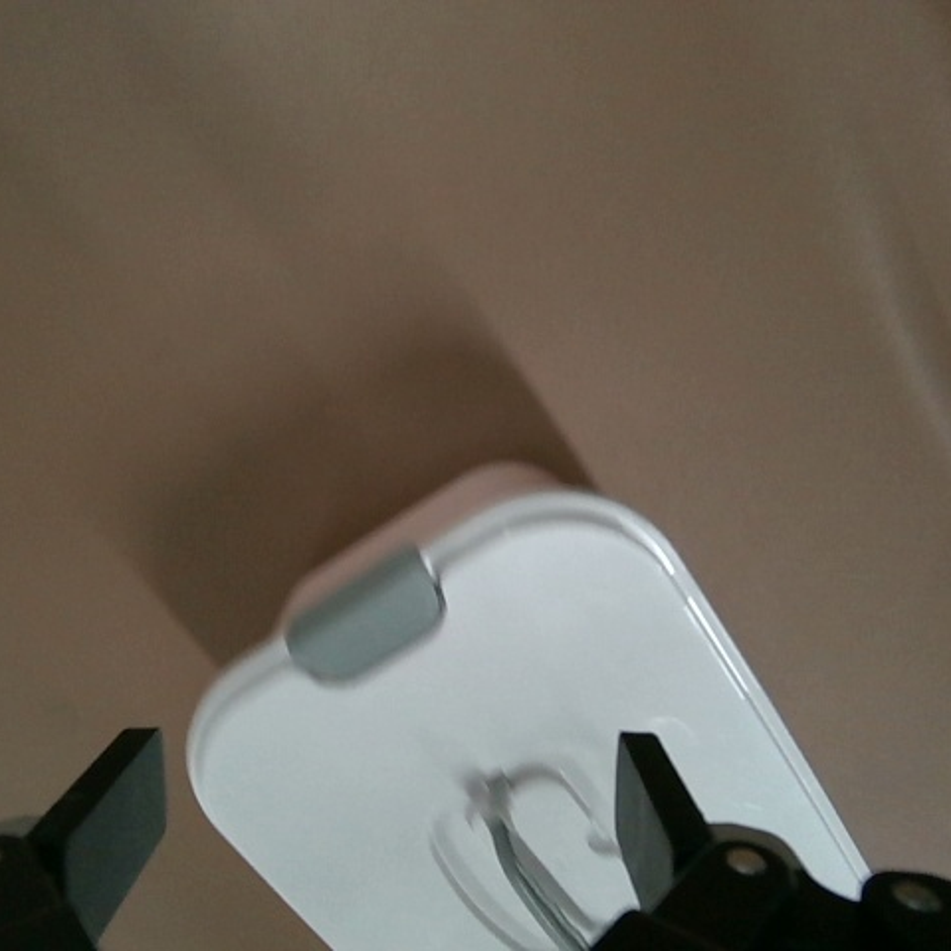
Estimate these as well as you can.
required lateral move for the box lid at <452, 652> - Right.
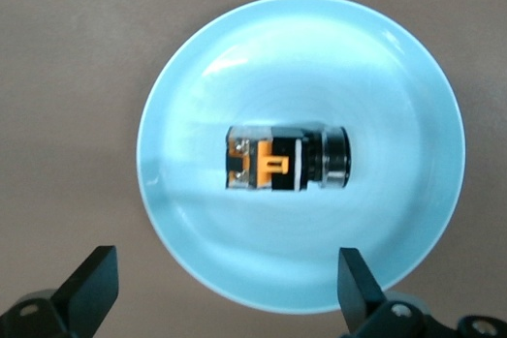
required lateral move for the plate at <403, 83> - Right.
